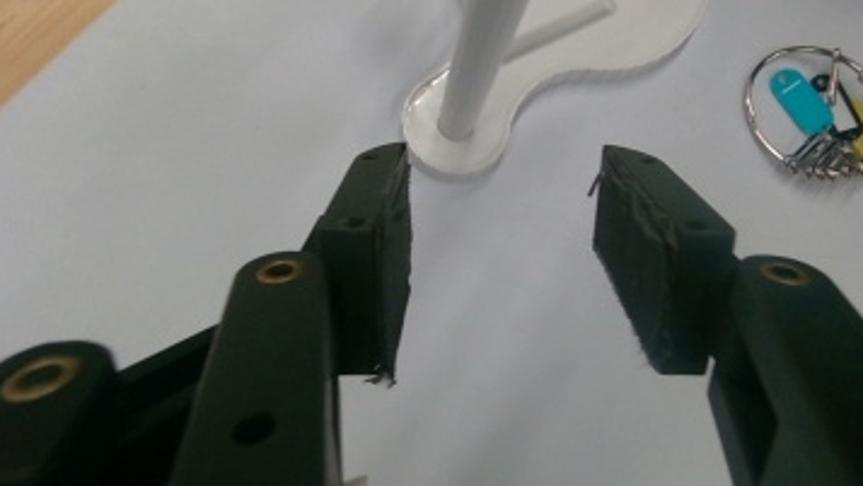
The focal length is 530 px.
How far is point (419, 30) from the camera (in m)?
0.303
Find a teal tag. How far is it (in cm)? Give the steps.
Location: (801, 100)
Endpoints: (779, 72), (824, 130)
Size in the image = √((824 - 779)² + (130 - 72)²) = 73 px
Actual size ≈ 4.5 cm
Depth = focal length × actual size / size in the image = 530 × 4.5 / 73 = 32.7 cm
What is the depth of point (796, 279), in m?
0.072
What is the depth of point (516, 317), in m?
0.275
